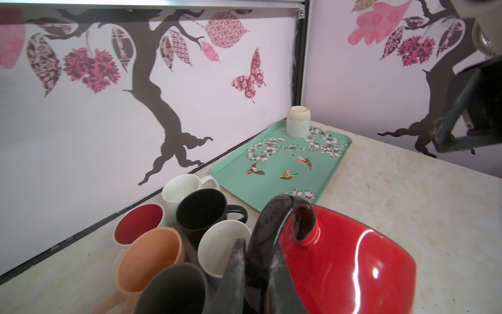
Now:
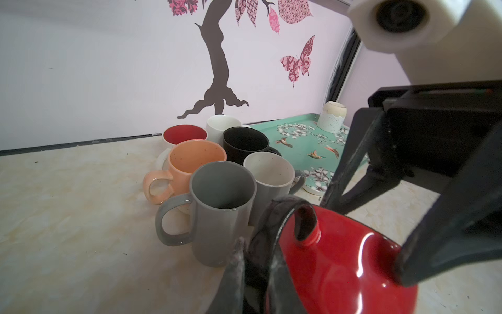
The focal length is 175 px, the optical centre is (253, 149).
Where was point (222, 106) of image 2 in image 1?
[184, 152]
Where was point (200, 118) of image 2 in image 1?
[164, 176]
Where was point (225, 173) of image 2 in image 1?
[178, 276]
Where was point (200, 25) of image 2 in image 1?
[130, 89]
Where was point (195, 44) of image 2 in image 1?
[132, 109]
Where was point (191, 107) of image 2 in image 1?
[151, 168]
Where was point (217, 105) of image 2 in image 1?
[178, 154]
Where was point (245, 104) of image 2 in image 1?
[208, 139]
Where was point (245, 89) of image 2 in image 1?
[203, 126]
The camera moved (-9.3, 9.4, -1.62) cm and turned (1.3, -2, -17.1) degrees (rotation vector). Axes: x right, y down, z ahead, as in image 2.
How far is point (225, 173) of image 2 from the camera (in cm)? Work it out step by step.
Same point in image 1: (178, 276)
Lens distortion: small, but non-square pixels can throw off triangulation
Depth by eye ≈ 24.5 cm
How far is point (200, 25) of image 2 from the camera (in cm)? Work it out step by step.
Same point in image 1: (130, 89)
Lens distortion: small, but non-square pixels can throw off triangulation
Depth by eye ≈ 44.8 cm
